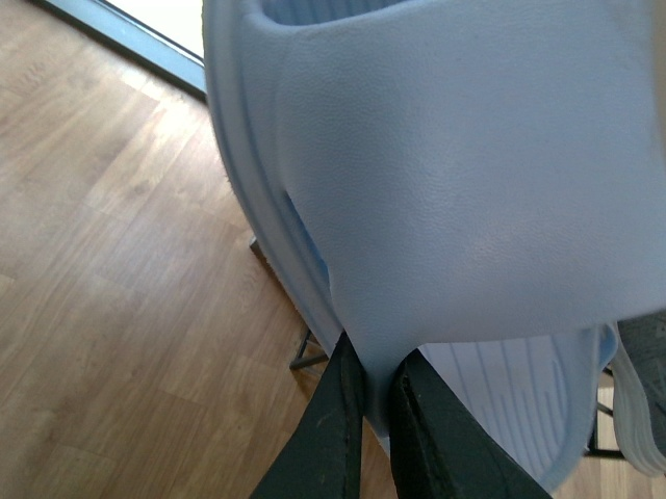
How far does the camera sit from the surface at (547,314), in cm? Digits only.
8.7

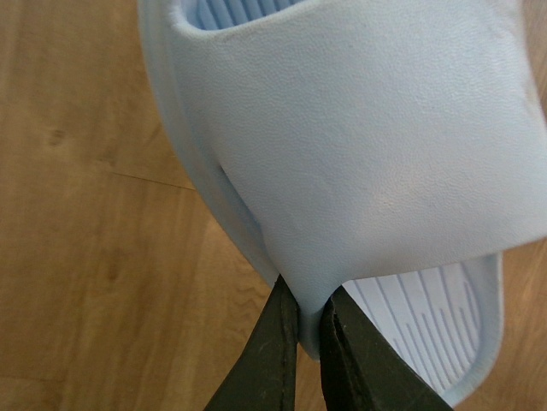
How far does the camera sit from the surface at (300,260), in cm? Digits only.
8.4

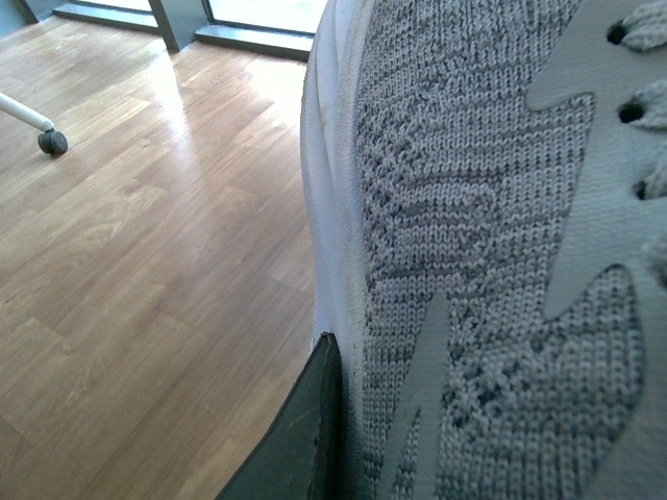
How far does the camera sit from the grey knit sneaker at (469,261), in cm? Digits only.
7.1

